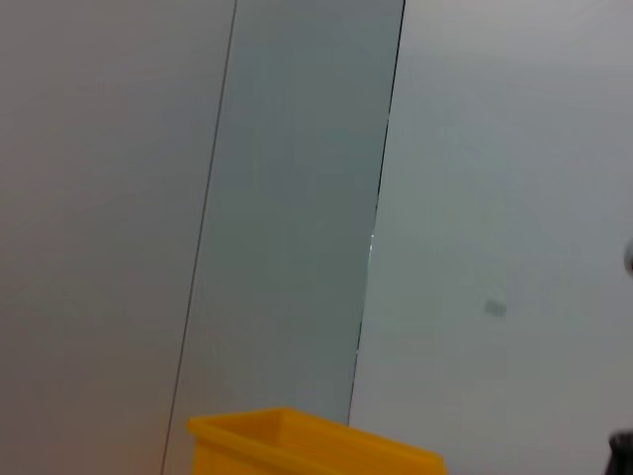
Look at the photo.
Prompt: ok so the spot at pixel (133, 366) and the spot at pixel (423, 345), which one is further away from the camera in this shot
Response: the spot at pixel (423, 345)

Prompt: Between the spot at pixel (202, 109) and the spot at pixel (88, 396), what's closest to the camera?
Response: the spot at pixel (88, 396)

Prompt: Looking at this photo, what's the depth of the spot at pixel (314, 322) (centimeters)?
Response: 84 cm

Prompt: So how far away from us is the spot at pixel (95, 169) in this picture (centimeters)?
Response: 50 cm

